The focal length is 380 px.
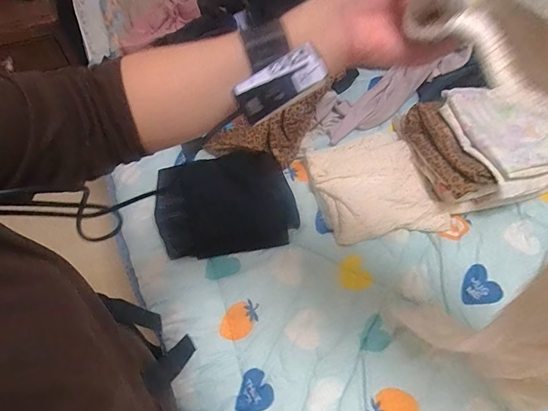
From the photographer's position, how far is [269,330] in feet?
2.727

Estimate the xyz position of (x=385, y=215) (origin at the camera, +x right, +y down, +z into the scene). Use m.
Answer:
(0.250, 0.024, 0.915)

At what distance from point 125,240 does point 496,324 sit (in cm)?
79.1

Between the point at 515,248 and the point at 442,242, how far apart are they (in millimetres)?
155

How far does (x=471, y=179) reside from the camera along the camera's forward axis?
856 millimetres

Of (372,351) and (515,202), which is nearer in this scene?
(372,351)

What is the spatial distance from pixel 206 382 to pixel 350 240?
0.446 m

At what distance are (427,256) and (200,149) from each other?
1.933 feet

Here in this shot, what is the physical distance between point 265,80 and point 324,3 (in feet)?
0.270

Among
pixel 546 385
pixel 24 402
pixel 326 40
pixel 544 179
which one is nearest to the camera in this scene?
pixel 24 402

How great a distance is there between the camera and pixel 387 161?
985 mm

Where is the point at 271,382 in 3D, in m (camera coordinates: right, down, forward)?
(-0.007, 0.358, 0.782)

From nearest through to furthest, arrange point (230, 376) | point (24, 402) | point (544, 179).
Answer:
point (24, 402) < point (230, 376) < point (544, 179)

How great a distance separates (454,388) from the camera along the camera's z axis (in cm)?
80.6

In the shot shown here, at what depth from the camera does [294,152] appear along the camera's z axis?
98.9 centimetres

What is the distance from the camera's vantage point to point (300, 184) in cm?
99.2

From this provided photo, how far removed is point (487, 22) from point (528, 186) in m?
0.728

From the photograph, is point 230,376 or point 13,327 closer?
point 13,327

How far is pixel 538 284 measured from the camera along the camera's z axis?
23.40 inches

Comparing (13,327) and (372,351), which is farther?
(372,351)

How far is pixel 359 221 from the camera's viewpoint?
89.5 centimetres

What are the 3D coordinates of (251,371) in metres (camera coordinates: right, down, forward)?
(-0.048, 0.340, 0.786)

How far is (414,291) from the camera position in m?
0.898
